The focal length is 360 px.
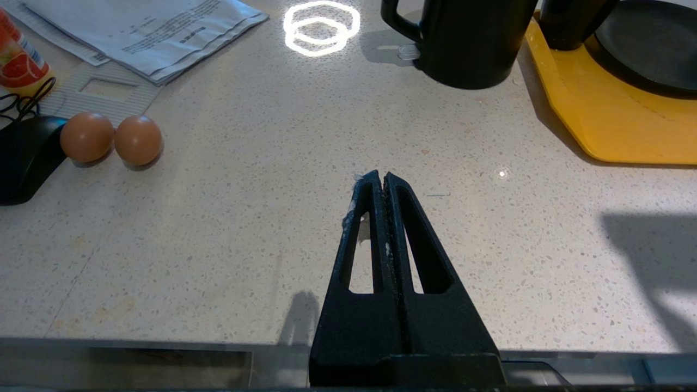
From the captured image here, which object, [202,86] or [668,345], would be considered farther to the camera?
[202,86]

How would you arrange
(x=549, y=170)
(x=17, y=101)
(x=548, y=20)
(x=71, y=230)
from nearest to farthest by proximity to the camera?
(x=71, y=230)
(x=549, y=170)
(x=17, y=101)
(x=548, y=20)

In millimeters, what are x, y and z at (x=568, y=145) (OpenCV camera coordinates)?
(257, -66, 417)

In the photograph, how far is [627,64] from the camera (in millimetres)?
468

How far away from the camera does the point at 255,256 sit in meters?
0.336

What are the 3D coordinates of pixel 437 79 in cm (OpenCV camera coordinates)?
(11.6, -16.1, 47.1)

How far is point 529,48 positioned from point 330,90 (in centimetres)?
30.1

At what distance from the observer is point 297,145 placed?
0.410 m

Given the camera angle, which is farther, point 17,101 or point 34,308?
point 17,101

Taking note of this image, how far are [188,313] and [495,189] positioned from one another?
1.066 ft

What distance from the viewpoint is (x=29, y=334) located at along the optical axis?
296mm

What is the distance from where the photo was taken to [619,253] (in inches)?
13.48

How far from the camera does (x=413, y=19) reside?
0.558 metres

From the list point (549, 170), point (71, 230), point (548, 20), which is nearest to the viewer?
point (71, 230)

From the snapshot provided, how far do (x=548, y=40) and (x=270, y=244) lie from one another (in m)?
0.479

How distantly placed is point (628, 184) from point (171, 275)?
481mm

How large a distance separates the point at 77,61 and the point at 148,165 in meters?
0.231

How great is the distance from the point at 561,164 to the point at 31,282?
546 mm

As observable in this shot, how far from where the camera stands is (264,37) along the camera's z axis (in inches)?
20.51

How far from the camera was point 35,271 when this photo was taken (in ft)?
1.065

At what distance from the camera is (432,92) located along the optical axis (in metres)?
0.463

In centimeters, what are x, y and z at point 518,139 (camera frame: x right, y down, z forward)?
(20.0, -7.3, 42.0)

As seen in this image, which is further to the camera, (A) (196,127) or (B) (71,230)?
(A) (196,127)
